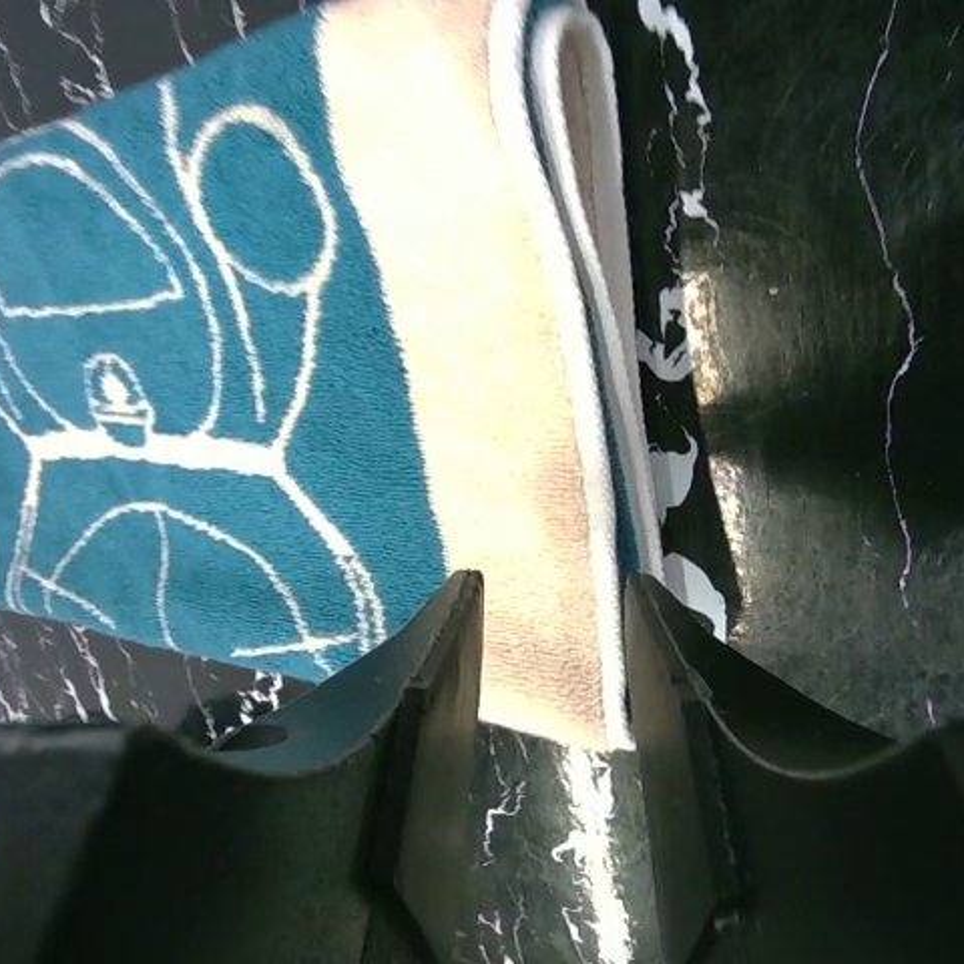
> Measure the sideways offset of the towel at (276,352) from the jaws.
Estimate: 0.073 m left.
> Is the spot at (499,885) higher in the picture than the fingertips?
No.
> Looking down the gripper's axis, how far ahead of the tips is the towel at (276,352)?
Still 0.080 m.
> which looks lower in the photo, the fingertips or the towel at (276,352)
The fingertips are lower in the photo.
